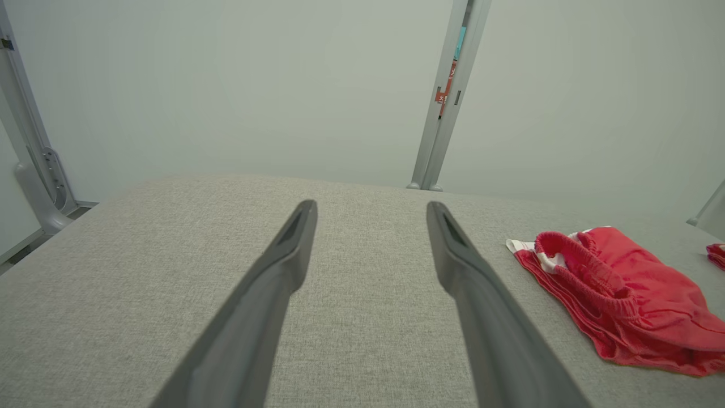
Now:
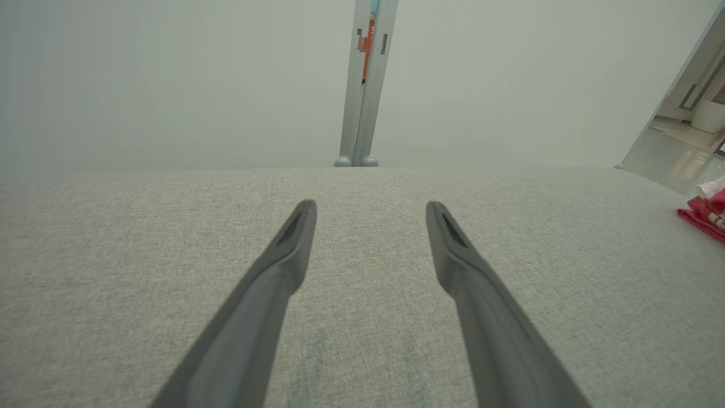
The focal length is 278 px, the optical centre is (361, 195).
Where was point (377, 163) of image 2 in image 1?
[442, 190]
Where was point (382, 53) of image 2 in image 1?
[455, 104]
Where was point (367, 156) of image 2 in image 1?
[434, 184]
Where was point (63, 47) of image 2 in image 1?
[236, 91]
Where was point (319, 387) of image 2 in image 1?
[410, 290]
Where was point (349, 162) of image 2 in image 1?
[418, 187]
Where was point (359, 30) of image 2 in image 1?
[439, 88]
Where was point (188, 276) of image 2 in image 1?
[339, 234]
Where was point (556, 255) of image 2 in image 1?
hidden
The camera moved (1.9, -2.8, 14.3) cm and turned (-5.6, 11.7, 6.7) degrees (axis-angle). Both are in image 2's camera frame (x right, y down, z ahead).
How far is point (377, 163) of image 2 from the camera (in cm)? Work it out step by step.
Same point in image 1: (442, 190)
Lens distortion: small
With the camera's turn undone = (442, 190) rotated by (5.6, -11.7, -6.7) degrees = (381, 157)
Parallax in y = 157 − 163 = -6 px, too small to triangulate
Depth by eye ≈ 67.8 cm
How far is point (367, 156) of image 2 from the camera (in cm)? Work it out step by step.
Same point in image 1: (434, 184)
Lens distortion: small
With the camera's turn undone = (434, 184) rotated by (5.6, -11.7, -6.7) degrees = (373, 152)
Parallax in x = 373 − 367 = 6 px, too small to triangulate
Depth by eye ≈ 66.5 cm
